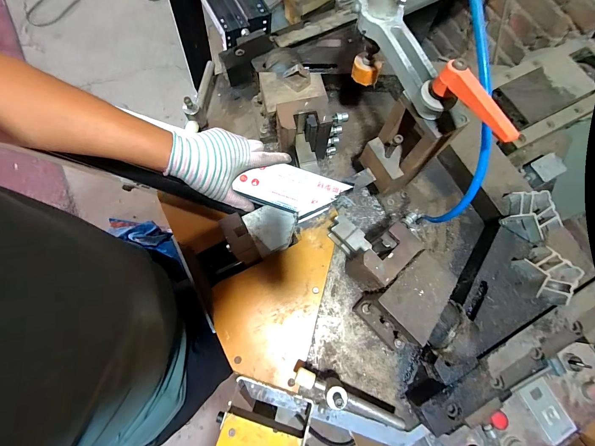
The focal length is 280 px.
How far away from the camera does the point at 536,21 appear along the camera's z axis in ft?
3.282

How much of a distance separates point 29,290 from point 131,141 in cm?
21.5

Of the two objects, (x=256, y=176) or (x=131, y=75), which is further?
(x=131, y=75)

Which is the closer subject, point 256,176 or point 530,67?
point 256,176

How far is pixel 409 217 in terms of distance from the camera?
1.283 ft

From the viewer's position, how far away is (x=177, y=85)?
1928mm

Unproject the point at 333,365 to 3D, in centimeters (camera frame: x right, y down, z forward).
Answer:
(5.8, 23.0, 44.7)

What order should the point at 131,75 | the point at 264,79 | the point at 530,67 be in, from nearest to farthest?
the point at 264,79 < the point at 530,67 < the point at 131,75

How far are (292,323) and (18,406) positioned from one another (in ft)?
1.089

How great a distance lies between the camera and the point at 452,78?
0.867 ft

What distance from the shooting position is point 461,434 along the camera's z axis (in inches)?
18.54

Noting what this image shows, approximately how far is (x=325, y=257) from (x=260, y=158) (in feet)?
0.660

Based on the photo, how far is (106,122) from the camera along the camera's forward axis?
1.118ft

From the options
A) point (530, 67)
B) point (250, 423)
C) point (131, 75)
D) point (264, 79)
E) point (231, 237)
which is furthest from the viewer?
point (131, 75)

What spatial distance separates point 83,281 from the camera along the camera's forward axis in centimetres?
23.8

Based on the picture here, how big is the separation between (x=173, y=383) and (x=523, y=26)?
1573 millimetres

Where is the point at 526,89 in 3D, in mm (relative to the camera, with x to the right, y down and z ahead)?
(427, -249, 519)

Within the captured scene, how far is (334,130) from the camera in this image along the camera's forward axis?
46.8 centimetres

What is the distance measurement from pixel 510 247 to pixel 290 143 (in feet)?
1.312

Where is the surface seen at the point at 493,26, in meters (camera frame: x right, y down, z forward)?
(0.763, -0.765, 1.080)

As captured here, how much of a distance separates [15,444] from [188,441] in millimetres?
1362

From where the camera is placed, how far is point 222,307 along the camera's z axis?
467 millimetres

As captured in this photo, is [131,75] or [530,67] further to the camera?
[131,75]
